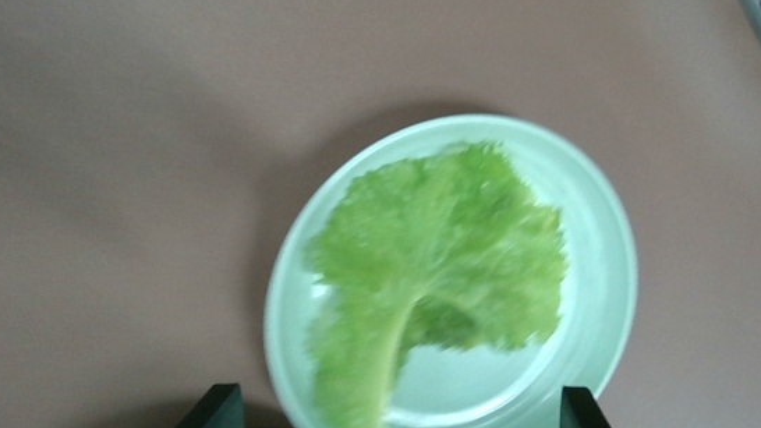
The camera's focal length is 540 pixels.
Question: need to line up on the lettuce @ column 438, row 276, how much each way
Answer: Right 1.2cm and up 2.0cm

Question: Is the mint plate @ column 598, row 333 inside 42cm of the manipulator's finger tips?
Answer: Yes

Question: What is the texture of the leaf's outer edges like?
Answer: Frilly and ruffled

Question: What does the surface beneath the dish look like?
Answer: It is a plain, brownish surface with a slight sheen.

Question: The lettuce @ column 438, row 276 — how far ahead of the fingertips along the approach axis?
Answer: About 11.1cm

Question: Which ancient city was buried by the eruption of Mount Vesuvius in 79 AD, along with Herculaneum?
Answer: Pompeii

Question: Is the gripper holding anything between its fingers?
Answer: No, the gripper doesn't appear to be holding anything.

